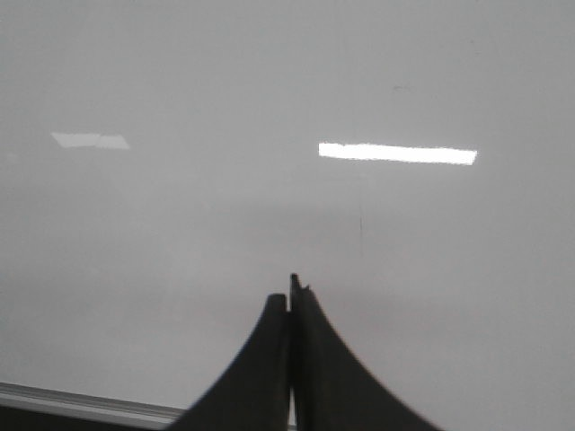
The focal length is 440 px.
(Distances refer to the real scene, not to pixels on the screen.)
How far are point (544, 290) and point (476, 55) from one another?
0.521 ft

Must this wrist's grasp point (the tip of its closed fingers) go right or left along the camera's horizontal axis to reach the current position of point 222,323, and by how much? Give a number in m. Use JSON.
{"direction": "left", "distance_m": 0.048}

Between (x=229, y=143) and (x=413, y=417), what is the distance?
0.898 ft

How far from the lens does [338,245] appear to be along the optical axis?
306 mm

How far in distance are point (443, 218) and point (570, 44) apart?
0.136 meters

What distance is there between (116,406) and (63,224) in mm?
147

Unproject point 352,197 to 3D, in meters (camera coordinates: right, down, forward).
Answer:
(0.047, -0.006, 0.304)

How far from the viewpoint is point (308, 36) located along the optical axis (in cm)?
31.2

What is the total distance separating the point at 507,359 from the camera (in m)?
0.293

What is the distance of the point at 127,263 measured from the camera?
0.332 m

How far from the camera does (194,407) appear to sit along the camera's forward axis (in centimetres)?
6.8

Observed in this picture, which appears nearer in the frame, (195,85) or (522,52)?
(522,52)

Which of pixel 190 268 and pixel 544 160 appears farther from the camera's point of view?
pixel 190 268

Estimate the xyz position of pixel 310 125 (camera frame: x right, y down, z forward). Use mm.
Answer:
(18, -56, 310)

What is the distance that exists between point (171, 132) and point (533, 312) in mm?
277

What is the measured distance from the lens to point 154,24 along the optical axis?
1.086 feet

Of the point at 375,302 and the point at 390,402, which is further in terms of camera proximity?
the point at 375,302

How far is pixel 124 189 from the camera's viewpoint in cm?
33.2

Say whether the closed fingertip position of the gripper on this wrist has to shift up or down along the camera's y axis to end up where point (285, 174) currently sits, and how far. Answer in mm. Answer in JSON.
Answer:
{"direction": "up", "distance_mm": 54}

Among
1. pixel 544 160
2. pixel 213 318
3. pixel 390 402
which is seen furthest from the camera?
pixel 213 318

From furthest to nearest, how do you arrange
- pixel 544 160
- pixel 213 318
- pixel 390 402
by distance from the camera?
1. pixel 213 318
2. pixel 544 160
3. pixel 390 402

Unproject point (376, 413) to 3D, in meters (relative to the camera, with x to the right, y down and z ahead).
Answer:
(0.013, 0.030, 0.064)

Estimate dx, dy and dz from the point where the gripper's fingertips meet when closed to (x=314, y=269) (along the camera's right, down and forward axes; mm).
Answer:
(17, 13, 192)

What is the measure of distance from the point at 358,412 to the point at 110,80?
33.1cm

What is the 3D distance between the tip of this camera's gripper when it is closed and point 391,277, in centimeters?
19.7

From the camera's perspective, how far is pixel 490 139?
0.954 ft

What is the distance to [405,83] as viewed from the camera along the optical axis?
0.985ft
